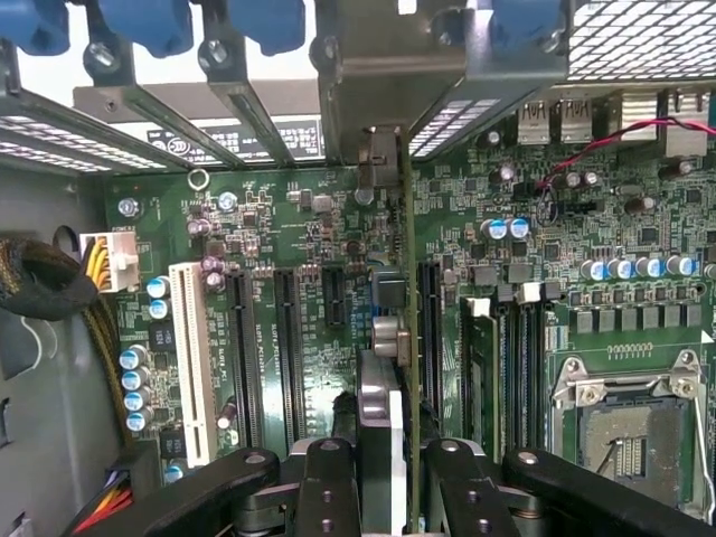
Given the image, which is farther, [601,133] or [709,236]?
[709,236]

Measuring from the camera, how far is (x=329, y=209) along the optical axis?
0.19 m

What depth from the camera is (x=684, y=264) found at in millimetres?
192

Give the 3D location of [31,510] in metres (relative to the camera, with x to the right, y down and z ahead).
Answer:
(-0.108, 0.079, 0.145)

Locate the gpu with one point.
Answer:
(380, 425)

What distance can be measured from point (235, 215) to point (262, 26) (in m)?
0.12

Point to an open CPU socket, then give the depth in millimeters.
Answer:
[627, 437], 206 millimeters

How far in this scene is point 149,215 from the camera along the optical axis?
0.19 meters

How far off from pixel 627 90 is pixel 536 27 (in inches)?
4.48

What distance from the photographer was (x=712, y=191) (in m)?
0.20

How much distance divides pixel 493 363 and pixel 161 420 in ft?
0.47

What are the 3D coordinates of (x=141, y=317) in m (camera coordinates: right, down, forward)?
(-0.093, 0.019, 0.189)

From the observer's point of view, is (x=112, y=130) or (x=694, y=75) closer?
(x=112, y=130)

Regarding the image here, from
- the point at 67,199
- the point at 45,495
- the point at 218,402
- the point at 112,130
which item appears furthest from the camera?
the point at 218,402

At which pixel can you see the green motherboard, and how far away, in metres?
(281,224), 0.189 metres

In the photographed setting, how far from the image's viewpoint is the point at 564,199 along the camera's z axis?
194 mm

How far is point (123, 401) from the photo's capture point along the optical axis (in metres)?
0.19

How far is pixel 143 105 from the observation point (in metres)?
0.09

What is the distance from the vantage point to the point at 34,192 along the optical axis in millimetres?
152

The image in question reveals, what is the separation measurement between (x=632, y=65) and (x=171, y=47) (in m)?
0.14
